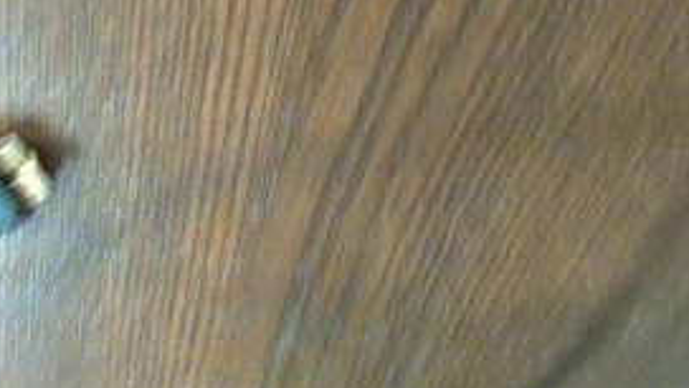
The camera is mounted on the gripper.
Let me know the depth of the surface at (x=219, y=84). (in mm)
About 147 millimetres.

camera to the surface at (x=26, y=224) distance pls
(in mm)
About 162 millimetres.

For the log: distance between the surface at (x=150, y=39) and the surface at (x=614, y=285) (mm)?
About 116 millimetres.

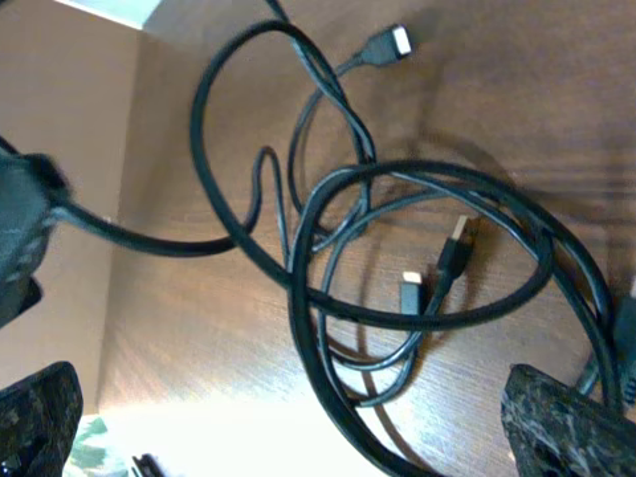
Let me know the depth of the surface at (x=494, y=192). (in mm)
About 201 millimetres.

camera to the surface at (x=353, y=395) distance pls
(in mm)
About 281 millimetres.

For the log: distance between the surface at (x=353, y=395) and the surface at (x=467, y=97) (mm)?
About 192 millimetres.

